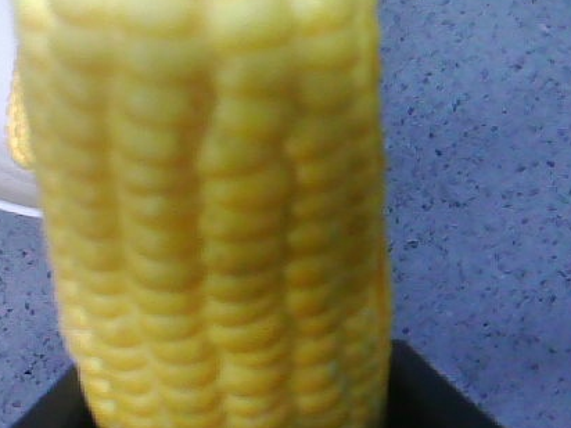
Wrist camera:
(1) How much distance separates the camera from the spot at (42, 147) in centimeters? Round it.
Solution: approximately 7 cm
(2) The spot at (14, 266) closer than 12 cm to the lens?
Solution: nope
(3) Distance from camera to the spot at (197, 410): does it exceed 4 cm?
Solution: yep
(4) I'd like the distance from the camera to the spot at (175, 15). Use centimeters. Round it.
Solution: approximately 6 cm
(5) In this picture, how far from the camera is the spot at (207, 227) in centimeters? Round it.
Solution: approximately 7 cm
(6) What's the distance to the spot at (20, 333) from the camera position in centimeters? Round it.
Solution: approximately 25 cm
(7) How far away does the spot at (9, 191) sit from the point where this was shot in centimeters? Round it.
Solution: approximately 24 cm
